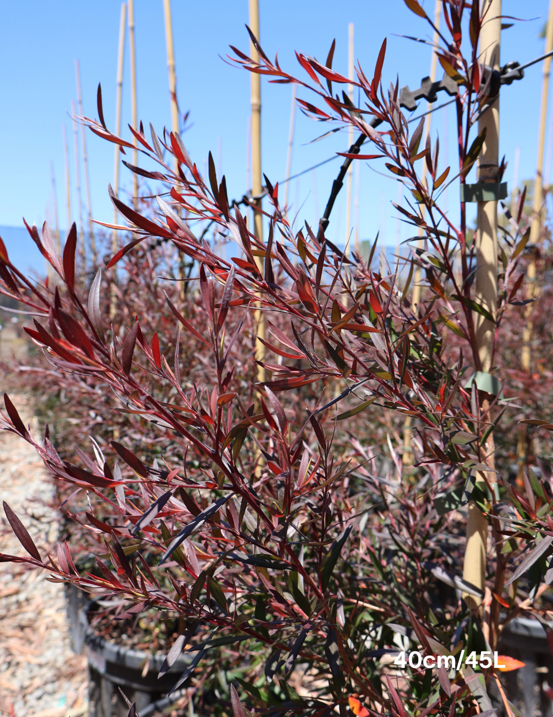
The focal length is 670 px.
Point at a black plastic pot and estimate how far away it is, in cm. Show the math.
Pixel: (75, 615)
Endpoints: (73, 585), (77, 654)
Size in pixels = sqrt((77 - 73)^2 + (654 - 585)^2) = 69 px
Actual size: about 21.3 cm
Distance = focal length * actual size / size in pixels = 670 * 21.3 / 69 = 206.8 cm
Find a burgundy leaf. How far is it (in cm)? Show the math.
Pixel: (69, 256)
Endpoints: (69, 288), (73, 222)
Size in pixels = sqrt((73 - 69)^2 + (288 - 222)^2) = 66 px
Actual size: about 6.0 cm
Distance = focal length * actual size / size in pixels = 670 * 6.0 / 66 = 60.9 cm
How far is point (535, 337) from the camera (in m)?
2.202
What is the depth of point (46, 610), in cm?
241.4
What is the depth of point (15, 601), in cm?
245.0
